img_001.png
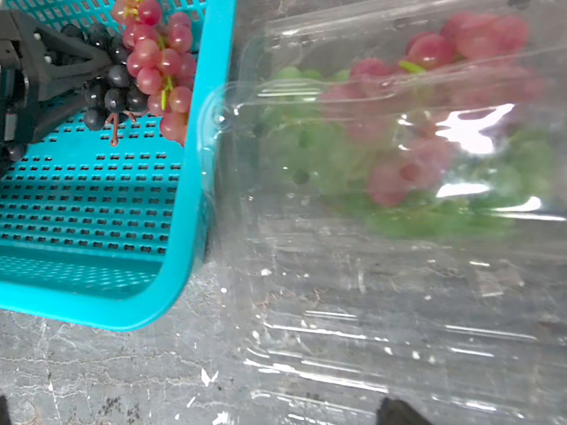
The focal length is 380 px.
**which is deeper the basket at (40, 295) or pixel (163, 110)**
pixel (163, 110)

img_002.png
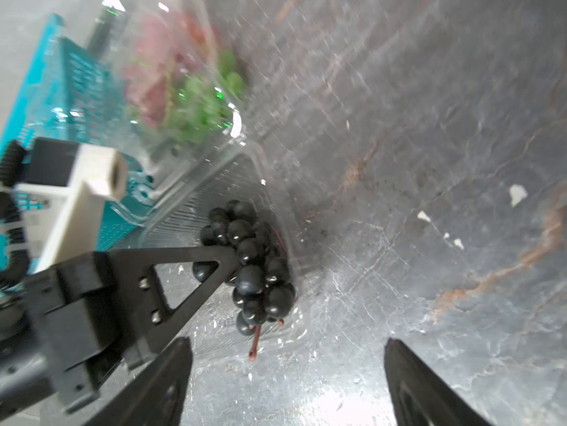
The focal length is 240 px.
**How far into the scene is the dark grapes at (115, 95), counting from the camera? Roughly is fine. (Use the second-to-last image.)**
around 283 mm

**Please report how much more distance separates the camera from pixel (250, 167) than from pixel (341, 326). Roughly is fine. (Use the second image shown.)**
around 61 mm

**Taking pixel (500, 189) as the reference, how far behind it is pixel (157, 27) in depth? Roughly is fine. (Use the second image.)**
around 85 mm

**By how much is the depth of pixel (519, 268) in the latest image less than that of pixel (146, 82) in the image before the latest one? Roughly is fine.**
123 mm

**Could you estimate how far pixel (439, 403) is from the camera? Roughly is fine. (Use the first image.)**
around 228 mm

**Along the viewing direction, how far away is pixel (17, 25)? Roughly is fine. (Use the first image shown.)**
around 207 mm

